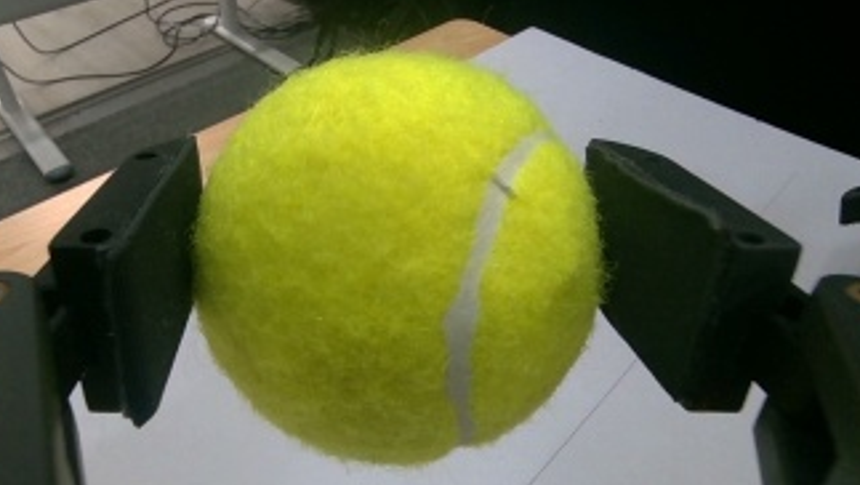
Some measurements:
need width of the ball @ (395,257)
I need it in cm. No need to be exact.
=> Around 7cm, I'd say.
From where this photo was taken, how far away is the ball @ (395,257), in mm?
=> About 82mm.
